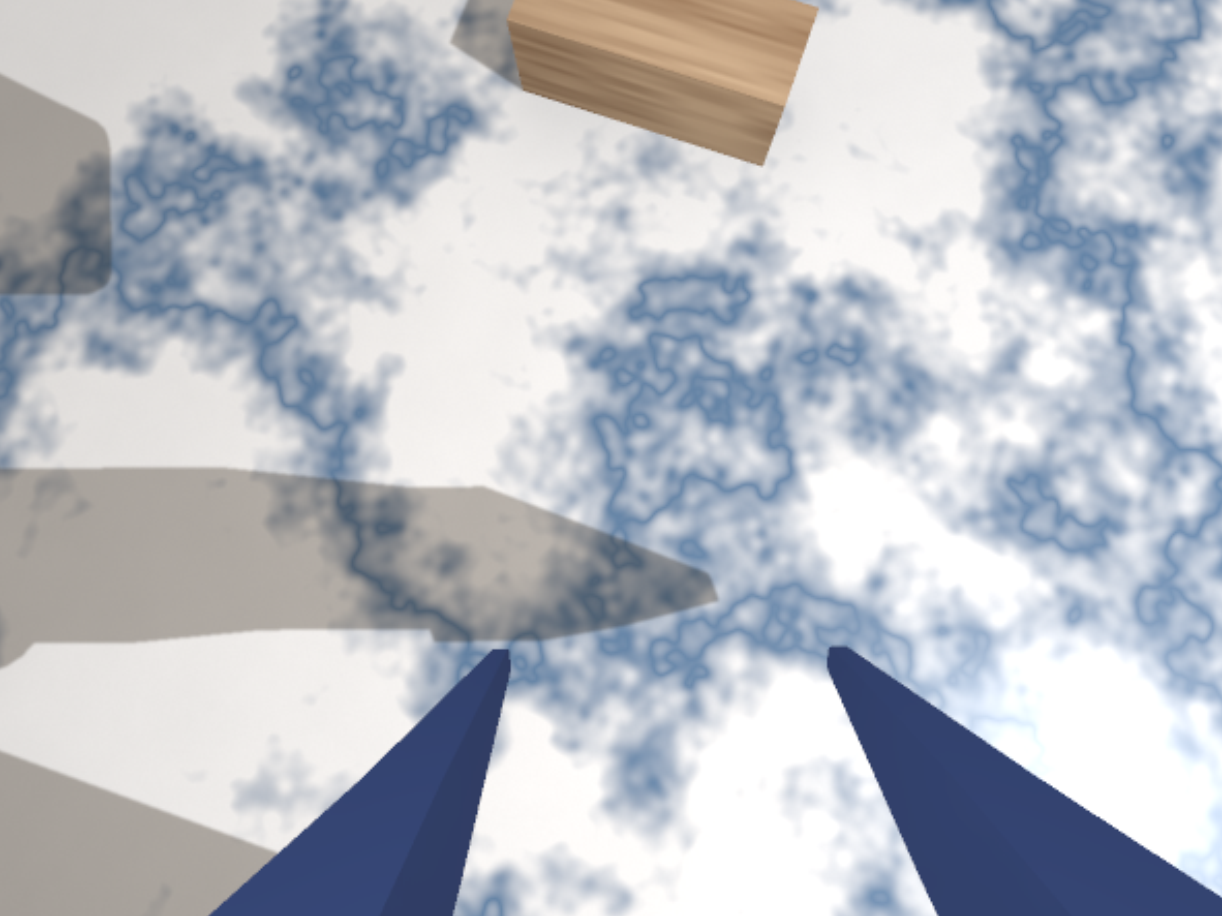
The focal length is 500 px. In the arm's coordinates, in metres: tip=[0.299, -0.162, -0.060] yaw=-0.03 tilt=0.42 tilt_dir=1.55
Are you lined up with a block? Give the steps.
Block: at (666, 60)
Spot straight below the gripper: (661, 635)
Offset right in the picture ~ 0.004 m
Offset up in the picture ~ 0.149 m
Picture right, in the arm's axes = (cos(yaw), sin(yaw)) = (cos(-0.03), sin(-0.03)) = (1.000, -0.030)
Picture up, in the arm's axes = (-sin(yaw), cos(yaw)) = (0.030, 1.000)
Move = offset right * picture right + offset up * picture up = 0.004 * (1.000, -0.030) + 0.149 * (0.030, 1.000) = (0.008, 0.149) m
Goal = tip + move = (0.299, -0.162) + (0.008, 0.149) = (0.307, -0.013) m
Distance to move = sqrt(0.008**2 + 0.149**2) = 0.149 m
Lined up (within 0.02 m)? 0.149 >= 0.02, so no
